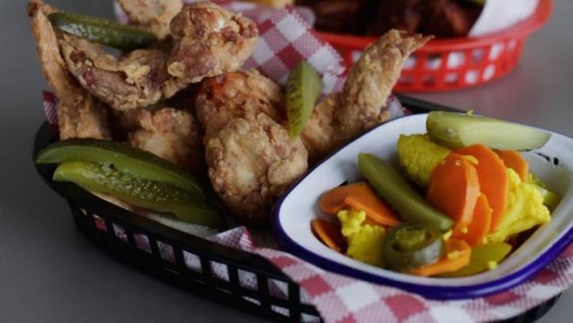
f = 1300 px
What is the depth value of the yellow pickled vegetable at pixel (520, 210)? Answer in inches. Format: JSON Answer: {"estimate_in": 24.4}
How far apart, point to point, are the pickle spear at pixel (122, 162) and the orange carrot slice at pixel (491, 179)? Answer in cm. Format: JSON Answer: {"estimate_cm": 19.0}
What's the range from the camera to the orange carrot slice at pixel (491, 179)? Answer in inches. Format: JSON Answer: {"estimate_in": 24.4}
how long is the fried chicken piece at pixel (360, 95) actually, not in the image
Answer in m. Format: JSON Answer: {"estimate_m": 0.089}
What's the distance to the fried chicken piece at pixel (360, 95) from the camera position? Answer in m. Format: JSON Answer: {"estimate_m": 0.700}
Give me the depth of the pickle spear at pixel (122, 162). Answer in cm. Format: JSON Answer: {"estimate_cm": 67.1}
